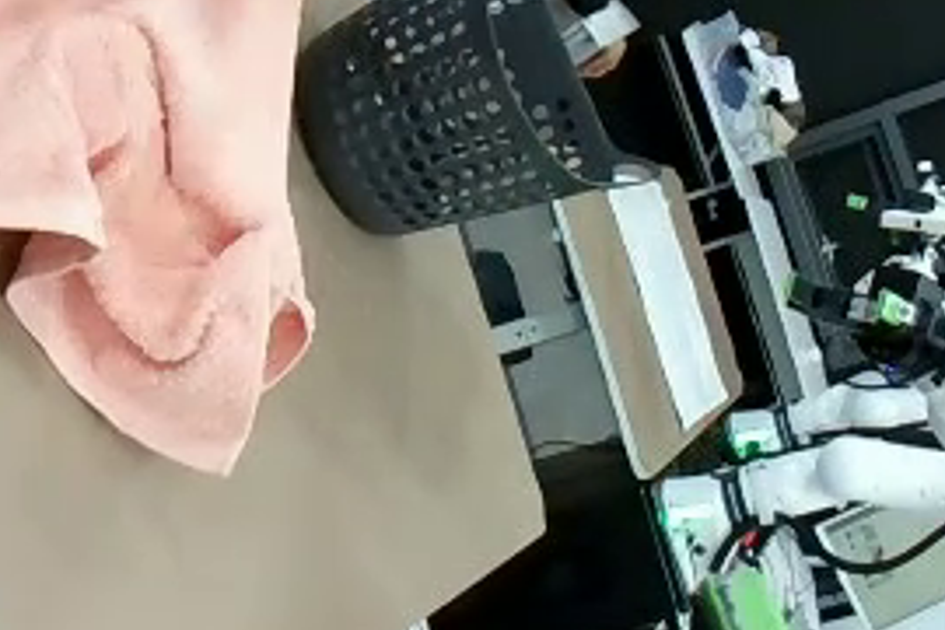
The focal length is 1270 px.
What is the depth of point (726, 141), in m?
4.395
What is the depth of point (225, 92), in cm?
73.9
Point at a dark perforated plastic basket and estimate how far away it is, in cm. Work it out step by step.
Pixel: (442, 106)
Endpoints: (313, 162), (566, 51)
Span in pixels = √((566 - 313)² + (162 - 51)²) = 276 px
Actual span ≈ 23.4 cm
Distance from the camera = focal length · actual span / span in pixels = 1270 · 23.4 / 276 = 107.7 cm
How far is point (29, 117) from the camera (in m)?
0.628
